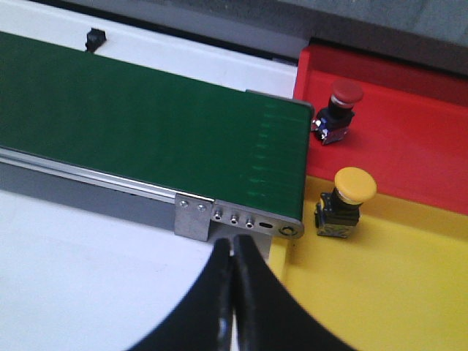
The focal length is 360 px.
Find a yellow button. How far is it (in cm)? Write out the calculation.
Pixel: (349, 197)
Edges: (346, 167), (364, 201)
Size in pixels = √((364 − 346)² + (201 − 167)²) = 38 px
True size ≈ 3.5 cm
Depth = focal length × true size / size in pixels = 360 × 3.5 / 38 = 33.2 cm
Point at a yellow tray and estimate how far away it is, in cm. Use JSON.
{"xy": [380, 292], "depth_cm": 34.2}
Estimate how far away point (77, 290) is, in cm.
31.2
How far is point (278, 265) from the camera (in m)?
0.318
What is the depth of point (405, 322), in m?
0.327
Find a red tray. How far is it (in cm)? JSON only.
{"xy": [409, 139], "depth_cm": 48.6}
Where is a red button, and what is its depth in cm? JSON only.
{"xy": [340, 106], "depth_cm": 41.4}
